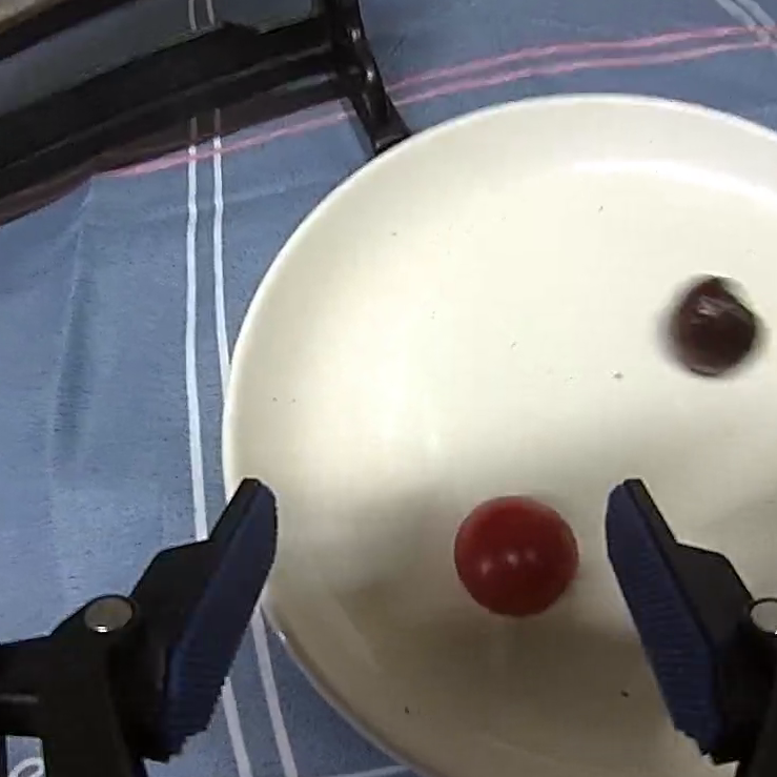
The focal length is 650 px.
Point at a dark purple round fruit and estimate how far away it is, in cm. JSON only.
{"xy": [714, 325], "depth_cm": 19.3}
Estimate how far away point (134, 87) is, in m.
0.266
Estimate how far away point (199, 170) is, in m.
0.297
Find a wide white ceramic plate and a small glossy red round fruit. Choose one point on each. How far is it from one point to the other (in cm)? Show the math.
Wide white ceramic plate: pixel (438, 243), depth ≈ 23.7 cm
Small glossy red round fruit: pixel (515, 568), depth ≈ 15.6 cm
Gap across the image ≈ 9.4 cm
Depth gap = 23.7 − 15.6 = 8.1 cm
Straight-line distance = √(gap across the image² + depth gap²) = √(9.4² + 8.1²) = 12.4 cm
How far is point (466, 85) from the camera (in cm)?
29.9
